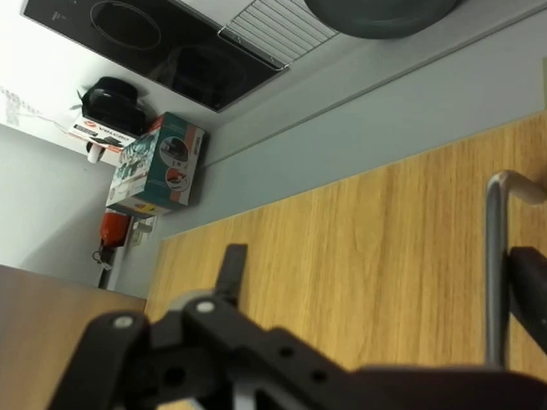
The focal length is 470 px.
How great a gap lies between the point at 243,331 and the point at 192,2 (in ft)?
2.970

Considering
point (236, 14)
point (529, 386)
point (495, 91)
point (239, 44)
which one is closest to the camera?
point (529, 386)

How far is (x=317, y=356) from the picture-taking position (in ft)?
0.300

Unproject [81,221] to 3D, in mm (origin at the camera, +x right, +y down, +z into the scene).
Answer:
(-682, 58, 1692)

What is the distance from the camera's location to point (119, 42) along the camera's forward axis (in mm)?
1056

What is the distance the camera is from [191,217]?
1307 mm

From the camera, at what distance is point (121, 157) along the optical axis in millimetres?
1461

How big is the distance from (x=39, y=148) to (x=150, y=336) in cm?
177.6

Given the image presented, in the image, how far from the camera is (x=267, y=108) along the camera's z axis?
114.4 centimetres

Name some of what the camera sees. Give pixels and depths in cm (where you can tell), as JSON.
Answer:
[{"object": "stovetop", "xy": [156, 40], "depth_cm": 102.3}, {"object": "silver bar handle", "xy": [497, 258], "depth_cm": 16.0}, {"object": "wooden cabinet door", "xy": [355, 239]}, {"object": "pan", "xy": [382, 8], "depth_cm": 78.4}]

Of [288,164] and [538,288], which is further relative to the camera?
[288,164]

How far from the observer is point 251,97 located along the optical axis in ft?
3.859

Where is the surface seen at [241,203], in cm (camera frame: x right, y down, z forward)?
(-7.6, -0.4, 111.4)

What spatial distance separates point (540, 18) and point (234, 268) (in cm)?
66.9

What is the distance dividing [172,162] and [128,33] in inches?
14.77

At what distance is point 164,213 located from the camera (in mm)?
1474

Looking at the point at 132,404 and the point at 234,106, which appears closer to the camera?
the point at 132,404

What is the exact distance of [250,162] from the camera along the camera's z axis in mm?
1136
